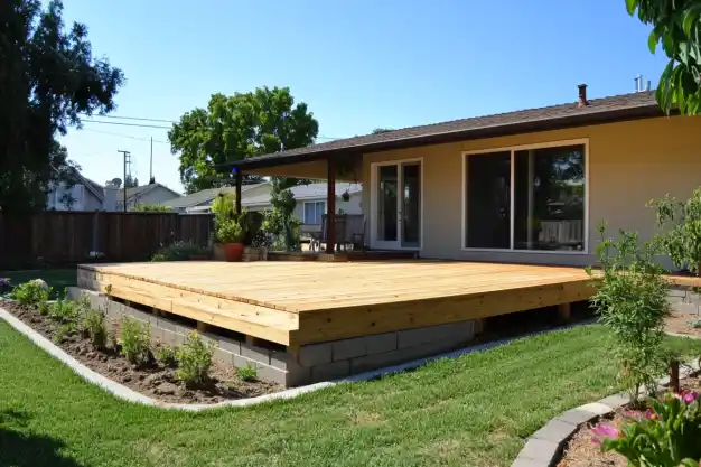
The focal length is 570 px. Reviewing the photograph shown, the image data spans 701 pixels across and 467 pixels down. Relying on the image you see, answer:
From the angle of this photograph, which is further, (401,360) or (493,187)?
(493,187)

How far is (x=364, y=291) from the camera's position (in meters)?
5.36

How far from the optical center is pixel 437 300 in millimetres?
4902

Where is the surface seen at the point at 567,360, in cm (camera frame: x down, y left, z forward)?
(96, -165, 433)

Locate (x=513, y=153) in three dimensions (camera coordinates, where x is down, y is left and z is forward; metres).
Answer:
(-1.30, -2.67, 9.33)

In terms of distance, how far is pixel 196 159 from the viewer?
1505 inches

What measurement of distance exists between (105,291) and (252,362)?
12.7 ft

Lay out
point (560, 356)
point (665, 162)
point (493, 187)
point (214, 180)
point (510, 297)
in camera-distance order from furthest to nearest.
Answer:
point (214, 180), point (493, 187), point (665, 162), point (510, 297), point (560, 356)

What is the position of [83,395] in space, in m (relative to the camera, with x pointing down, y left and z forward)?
(1.12, 1.83, 3.91)

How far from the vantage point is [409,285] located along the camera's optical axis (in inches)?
232

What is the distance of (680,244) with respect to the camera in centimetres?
528

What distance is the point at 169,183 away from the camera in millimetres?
55844

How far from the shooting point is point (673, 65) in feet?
5.67

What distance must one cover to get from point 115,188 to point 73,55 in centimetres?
2476

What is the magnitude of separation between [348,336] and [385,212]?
751cm

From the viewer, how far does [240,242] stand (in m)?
11.4

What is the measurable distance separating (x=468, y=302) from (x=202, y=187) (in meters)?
41.6

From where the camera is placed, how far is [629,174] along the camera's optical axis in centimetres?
800

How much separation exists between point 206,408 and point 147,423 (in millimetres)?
380

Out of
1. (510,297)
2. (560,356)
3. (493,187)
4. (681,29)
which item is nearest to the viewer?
(681,29)

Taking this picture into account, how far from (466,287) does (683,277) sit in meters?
2.50

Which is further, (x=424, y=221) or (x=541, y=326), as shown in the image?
(x=424, y=221)

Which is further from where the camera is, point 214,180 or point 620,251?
point 214,180
